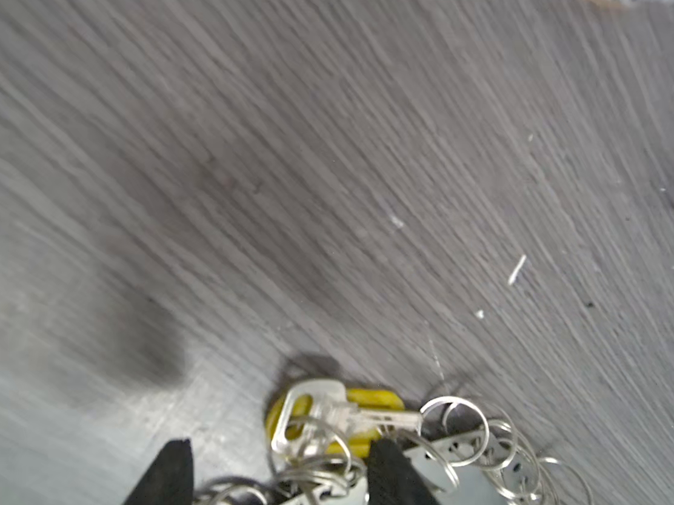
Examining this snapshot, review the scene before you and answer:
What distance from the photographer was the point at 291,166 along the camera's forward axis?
0.101 metres

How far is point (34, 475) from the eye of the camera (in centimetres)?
9.6

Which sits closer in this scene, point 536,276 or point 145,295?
point 145,295

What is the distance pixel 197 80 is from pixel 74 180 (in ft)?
0.112

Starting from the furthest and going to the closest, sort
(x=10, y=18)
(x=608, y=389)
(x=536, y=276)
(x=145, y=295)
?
(x=608, y=389) → (x=536, y=276) → (x=145, y=295) → (x=10, y=18)

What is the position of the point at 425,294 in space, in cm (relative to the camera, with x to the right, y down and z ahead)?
(2.6, 1.2, 13.2)

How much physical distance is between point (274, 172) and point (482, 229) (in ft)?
0.227

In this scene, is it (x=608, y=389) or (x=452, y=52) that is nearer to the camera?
(x=452, y=52)

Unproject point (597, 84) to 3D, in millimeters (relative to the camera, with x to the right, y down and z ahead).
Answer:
(78, -48, 135)

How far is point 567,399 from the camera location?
177 millimetres

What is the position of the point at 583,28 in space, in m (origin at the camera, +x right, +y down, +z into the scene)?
(0.070, -0.061, 0.127)

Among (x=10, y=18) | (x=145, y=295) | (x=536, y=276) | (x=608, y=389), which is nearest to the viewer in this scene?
(x=10, y=18)

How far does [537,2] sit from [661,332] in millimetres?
141

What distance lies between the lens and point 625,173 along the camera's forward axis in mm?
152

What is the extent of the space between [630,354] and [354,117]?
0.505ft

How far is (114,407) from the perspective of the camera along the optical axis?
0.100 m

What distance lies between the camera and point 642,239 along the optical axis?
6.55 inches

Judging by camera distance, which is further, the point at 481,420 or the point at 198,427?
the point at 481,420

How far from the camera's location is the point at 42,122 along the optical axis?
7.5cm

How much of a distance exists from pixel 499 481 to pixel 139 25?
0.183m

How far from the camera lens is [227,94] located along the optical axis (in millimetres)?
90

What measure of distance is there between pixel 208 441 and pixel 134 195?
69 millimetres

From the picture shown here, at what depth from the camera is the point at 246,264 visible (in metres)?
0.104
